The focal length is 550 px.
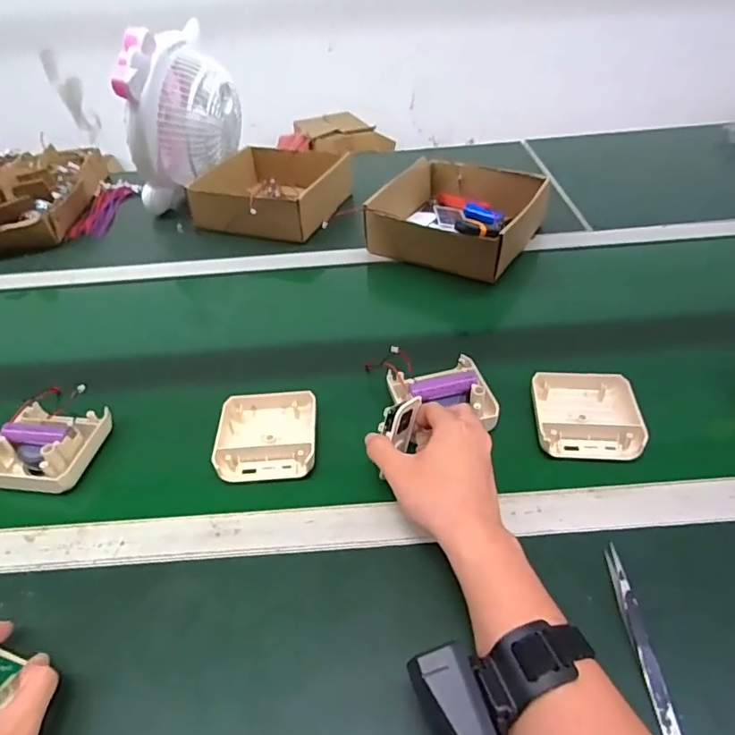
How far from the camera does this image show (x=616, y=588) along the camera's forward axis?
1.301 ft

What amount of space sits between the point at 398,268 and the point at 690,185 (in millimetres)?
687

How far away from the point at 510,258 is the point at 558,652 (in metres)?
0.52

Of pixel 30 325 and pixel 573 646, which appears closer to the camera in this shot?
pixel 573 646

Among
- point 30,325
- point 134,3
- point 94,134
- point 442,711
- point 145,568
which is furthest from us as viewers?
point 94,134

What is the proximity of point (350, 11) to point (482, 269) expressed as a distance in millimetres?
1773

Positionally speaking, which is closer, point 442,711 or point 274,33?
point 442,711

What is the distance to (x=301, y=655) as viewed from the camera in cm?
38.2

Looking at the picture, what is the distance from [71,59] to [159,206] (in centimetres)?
161.9

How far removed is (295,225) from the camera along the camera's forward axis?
806 mm

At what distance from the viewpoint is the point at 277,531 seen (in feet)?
1.50

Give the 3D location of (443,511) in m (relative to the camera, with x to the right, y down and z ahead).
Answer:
(0.054, 0.103, 0.389)

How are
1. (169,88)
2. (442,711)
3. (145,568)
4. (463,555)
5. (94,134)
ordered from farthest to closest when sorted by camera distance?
1. (94,134)
2. (169,88)
3. (145,568)
4. (463,555)
5. (442,711)

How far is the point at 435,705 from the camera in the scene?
1.013 ft

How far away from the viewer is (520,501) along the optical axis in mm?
468

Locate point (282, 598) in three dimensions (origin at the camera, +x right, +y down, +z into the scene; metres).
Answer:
(-0.064, 0.174, 0.412)

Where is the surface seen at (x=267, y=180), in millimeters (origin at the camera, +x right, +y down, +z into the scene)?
(-180, -339, 990)

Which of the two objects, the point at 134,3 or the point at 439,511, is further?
the point at 134,3

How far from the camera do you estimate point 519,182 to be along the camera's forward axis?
2.621 ft

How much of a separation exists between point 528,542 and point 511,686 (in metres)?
0.15

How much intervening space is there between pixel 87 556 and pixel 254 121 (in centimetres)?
223.1

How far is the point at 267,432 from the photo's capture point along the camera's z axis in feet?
1.78

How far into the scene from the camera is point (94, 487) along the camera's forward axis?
53.6 centimetres
